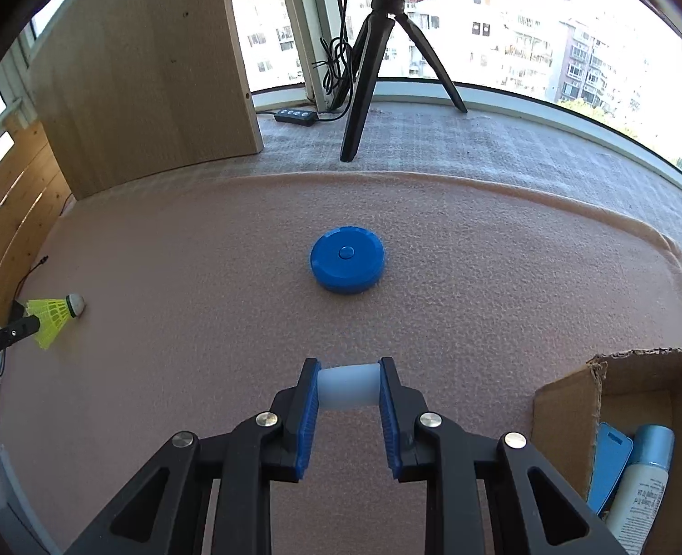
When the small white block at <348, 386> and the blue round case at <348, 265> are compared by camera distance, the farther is the blue round case.
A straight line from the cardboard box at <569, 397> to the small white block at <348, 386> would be 10.4 cm long.
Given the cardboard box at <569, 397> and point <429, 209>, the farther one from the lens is point <429, 209>.
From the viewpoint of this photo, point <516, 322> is 15.5 cm away.
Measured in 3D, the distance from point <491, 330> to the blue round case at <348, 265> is 10.1 cm.
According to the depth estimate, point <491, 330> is 15.5 cm from the camera.
